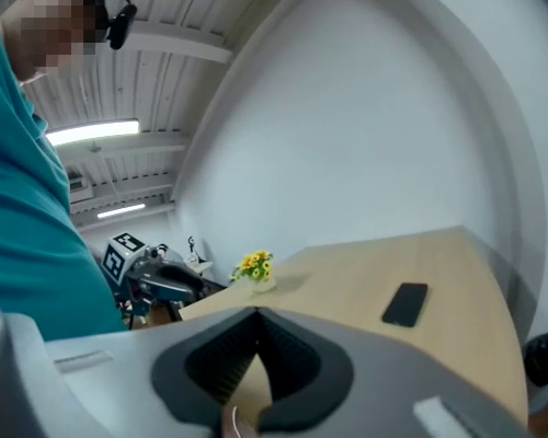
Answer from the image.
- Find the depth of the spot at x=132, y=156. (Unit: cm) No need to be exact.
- 245 cm
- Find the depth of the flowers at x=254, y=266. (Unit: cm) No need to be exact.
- 63 cm
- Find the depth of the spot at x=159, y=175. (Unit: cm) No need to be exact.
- 366 cm
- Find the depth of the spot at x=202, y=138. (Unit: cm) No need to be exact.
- 217 cm
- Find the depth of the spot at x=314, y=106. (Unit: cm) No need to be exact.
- 99 cm
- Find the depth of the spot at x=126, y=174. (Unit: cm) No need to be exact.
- 291 cm
